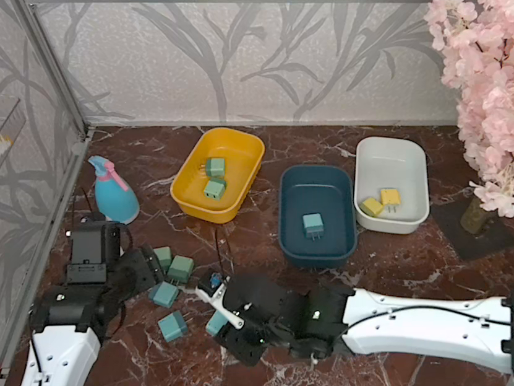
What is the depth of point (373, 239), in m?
1.009
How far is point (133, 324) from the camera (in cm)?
89.2
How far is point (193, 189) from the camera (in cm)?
108.4
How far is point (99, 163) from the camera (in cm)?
90.7
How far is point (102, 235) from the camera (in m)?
0.604
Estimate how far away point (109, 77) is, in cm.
115.2
